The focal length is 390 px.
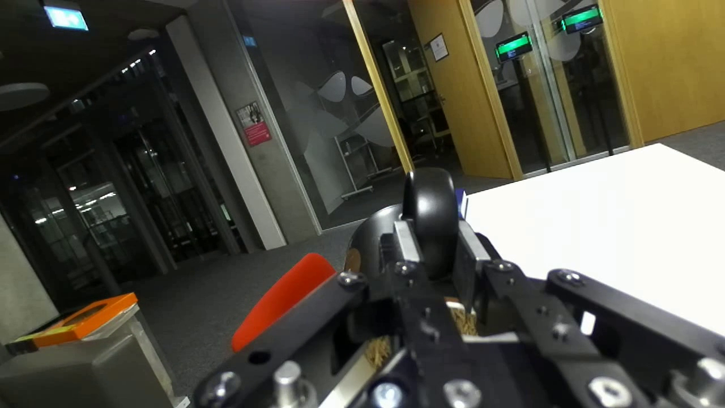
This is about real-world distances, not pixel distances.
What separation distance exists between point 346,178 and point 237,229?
5.449ft

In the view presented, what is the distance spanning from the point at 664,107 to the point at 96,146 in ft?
21.288

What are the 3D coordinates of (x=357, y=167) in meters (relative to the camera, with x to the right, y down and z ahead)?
(0.006, -0.548, 5.882)

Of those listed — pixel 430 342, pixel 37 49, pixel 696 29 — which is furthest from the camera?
pixel 37 49

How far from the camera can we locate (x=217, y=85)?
4286 millimetres

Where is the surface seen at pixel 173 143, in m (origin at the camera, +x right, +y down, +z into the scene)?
(-2.403, -0.784, 5.074)

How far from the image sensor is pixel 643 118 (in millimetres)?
3257

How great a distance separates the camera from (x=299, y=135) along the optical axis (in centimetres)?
463.3

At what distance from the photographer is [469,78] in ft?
12.088

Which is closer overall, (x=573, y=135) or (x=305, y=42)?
(x=573, y=135)

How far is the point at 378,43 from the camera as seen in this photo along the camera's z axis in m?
5.545

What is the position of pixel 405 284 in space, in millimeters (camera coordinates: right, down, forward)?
(14, 23, 109)

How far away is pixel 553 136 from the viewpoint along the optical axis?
3.609 metres

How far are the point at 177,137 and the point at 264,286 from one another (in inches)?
102.17

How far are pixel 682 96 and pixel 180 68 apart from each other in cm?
489.3

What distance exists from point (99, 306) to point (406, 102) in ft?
15.327

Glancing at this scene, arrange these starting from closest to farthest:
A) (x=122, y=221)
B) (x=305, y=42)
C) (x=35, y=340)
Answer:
(x=35, y=340) → (x=305, y=42) → (x=122, y=221)

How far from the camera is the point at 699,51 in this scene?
3.026 meters

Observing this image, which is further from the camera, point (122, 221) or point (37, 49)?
point (122, 221)

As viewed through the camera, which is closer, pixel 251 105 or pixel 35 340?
pixel 35 340

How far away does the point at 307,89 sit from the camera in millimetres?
4701

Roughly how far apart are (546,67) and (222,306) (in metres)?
3.519

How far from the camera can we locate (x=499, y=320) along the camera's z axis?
11.0 cm
